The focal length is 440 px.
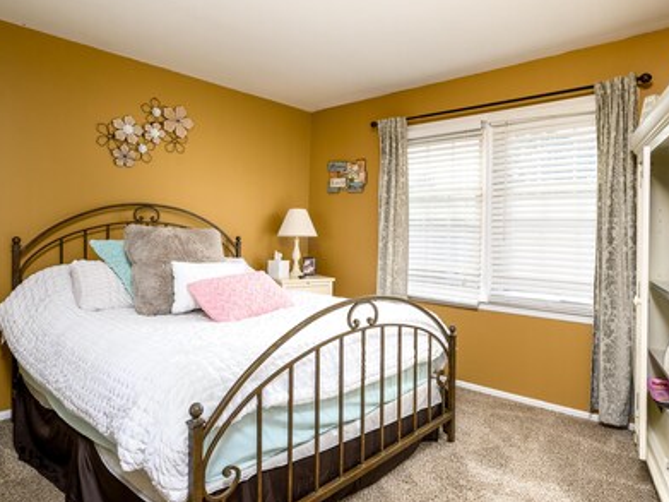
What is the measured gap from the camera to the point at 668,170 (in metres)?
1.78

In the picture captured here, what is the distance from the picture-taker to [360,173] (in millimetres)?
4240

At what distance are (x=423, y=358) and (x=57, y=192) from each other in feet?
8.92

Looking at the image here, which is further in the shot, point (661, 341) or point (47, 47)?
point (47, 47)

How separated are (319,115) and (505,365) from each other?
3.11 m

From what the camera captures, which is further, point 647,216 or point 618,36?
point 618,36

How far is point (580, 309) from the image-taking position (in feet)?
9.57

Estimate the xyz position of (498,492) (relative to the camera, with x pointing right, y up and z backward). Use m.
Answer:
(0.80, -1.15, -2.03)

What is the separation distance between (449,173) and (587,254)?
4.25 feet

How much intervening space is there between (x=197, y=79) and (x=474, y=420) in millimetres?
3480

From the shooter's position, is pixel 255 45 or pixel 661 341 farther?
pixel 255 45

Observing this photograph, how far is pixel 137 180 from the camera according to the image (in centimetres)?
358

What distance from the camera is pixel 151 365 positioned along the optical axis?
1.64m

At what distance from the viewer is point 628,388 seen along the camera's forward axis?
2.60 meters

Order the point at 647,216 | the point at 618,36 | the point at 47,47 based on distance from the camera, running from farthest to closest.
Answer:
the point at 47,47
the point at 618,36
the point at 647,216

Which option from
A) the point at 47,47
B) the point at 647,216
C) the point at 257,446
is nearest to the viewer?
the point at 257,446

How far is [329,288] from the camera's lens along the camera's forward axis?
4.22 meters

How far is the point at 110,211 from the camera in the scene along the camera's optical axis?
3.46 meters

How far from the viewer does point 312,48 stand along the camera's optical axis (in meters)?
3.13

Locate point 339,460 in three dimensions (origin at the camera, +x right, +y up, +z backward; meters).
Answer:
(0.04, -0.89, -1.89)

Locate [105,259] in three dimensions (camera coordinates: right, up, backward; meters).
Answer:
(-1.45, -0.05, -3.01)

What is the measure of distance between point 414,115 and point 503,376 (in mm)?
2321

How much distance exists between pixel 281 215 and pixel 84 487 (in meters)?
3.01
